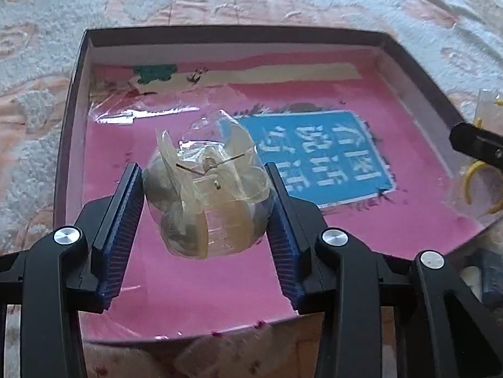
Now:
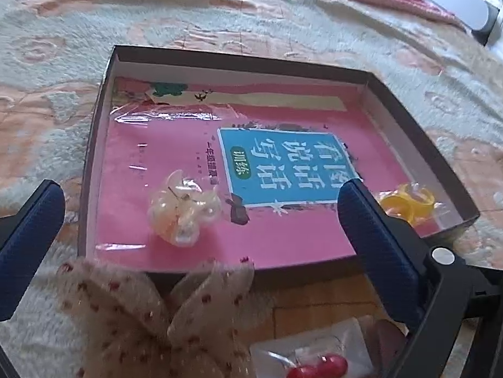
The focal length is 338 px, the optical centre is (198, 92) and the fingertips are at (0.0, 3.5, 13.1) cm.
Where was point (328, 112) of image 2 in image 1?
[342, 83]
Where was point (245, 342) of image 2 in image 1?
out of view
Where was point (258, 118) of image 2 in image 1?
[264, 100]
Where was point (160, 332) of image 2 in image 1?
out of view
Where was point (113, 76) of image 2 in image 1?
[89, 66]
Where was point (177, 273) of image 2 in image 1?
[176, 339]
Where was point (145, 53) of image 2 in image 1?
[123, 34]
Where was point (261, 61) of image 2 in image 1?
[260, 30]
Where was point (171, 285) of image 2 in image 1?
[172, 355]
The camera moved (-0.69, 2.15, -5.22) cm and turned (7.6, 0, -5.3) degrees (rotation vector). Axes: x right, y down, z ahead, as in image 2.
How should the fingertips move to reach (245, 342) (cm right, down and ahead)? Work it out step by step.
Match in image 1: out of view, so can't triangulate
Depth by eye ~ 14.7 cm
Right of the camera ~ 2.6 cm
Down from the camera ~ 13.7 cm
Offset = (right, down, depth) - fingertips = (2.6, 13.7, 14.7) - (0.0, 3.5, 13.1) = (2.6, 10.2, 1.6) cm
Is that point where the fingertips would close? no
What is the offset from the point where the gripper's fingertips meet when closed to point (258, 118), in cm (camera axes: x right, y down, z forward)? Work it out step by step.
Match in image 1: (264, 100)
Lens distortion: small
Without the rotation = (264, 100) rotated by (-7.6, 0, 5.3) degrees = (262, 151)
Shift in y = 151 - 118 = 33 px
Pixels from centre = 151 - 92 = 59 px
Depth = (focal length * move down - pixels from centre * move ahead) / shift = (338 * 2.15 - 59 * (-5.22)) / 33 = (726.7 - (-307.98)) / 33 = 1034.68 / 33 = 31.4 cm
Right of the camera = (x - centre x) * depth / focal length = (258 - 198) * 31.4 / 338 = 5.6 cm
Down from the camera = (y - centre y) * depth / focal length = (118 - 92) * 31.4 / 338 = 2.4 cm
Offset = (right, down, depth) - fingertips = (5.6, 2.4, 31.4) - (0.0, 3.5, 13.1) = (5.6, -1.1, 18.3) cm
Is that point where the fingertips would close? no
